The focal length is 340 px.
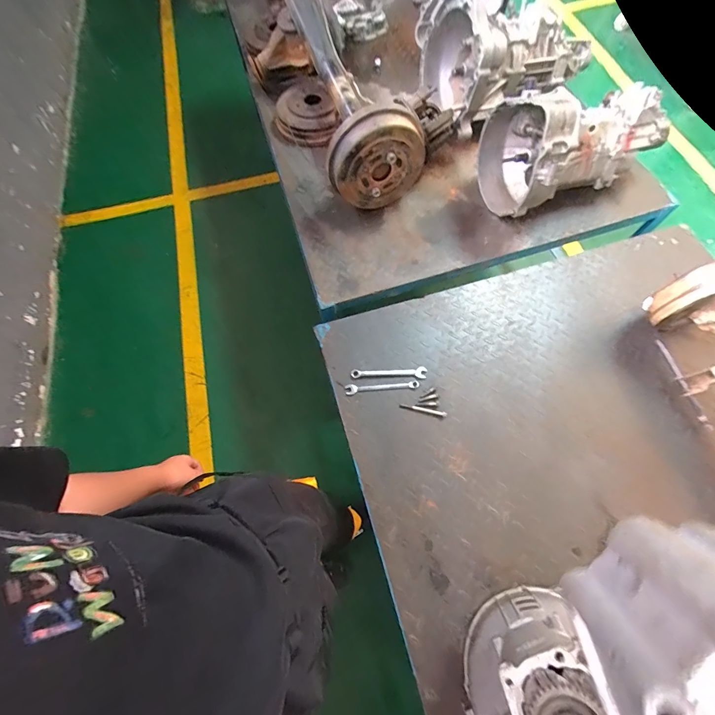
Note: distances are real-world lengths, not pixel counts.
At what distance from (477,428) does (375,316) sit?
1.217 ft

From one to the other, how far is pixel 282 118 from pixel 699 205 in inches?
86.39

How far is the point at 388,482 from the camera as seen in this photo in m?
0.743

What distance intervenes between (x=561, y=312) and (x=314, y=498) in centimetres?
76.5

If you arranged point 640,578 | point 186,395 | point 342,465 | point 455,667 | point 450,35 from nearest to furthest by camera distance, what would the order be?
point 640,578 < point 455,667 < point 450,35 < point 342,465 < point 186,395

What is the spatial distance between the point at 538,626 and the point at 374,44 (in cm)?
183.9

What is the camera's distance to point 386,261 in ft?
3.124

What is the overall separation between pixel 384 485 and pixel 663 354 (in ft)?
2.400

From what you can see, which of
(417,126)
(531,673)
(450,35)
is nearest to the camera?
(531,673)

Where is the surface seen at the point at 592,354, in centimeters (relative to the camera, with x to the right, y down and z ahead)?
(57.9, -0.7, 83.8)

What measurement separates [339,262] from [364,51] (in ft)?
3.341

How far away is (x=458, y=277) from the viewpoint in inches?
37.78

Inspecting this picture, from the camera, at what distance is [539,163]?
2.610 ft

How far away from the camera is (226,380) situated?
1690 millimetres

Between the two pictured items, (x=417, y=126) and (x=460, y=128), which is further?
(x=460, y=128)

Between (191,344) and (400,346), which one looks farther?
(191,344)

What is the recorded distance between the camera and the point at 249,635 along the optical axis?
308 mm

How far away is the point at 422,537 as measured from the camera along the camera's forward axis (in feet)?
2.294

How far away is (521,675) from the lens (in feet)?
1.249

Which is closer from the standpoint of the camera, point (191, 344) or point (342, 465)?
point (342, 465)

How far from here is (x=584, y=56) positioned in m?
1.102

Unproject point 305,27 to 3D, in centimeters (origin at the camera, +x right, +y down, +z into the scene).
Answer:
(-16.0, -101.5, 104.7)

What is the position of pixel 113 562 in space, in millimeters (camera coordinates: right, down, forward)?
(-176, 147, 245)
